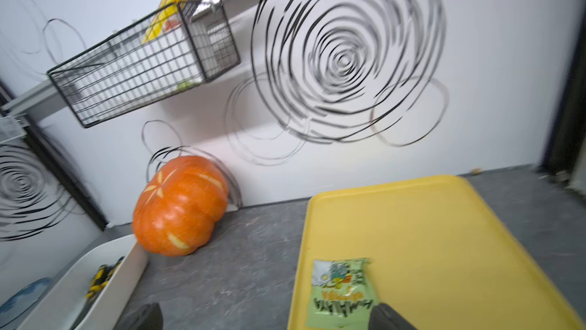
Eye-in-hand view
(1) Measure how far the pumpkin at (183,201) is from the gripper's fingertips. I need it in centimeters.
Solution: about 37.0 centimeters
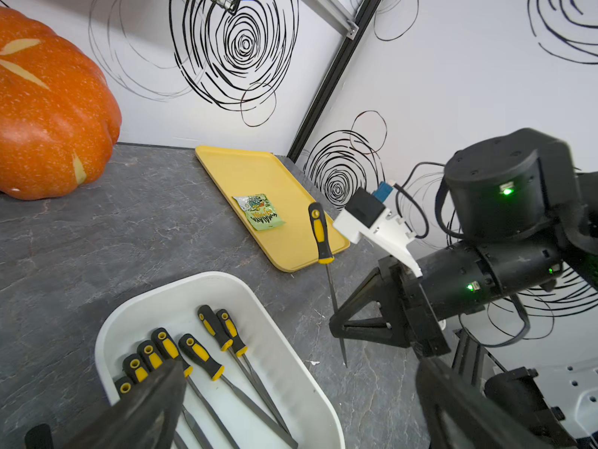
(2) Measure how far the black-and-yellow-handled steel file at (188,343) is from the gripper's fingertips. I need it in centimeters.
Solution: about 25.4 centimeters
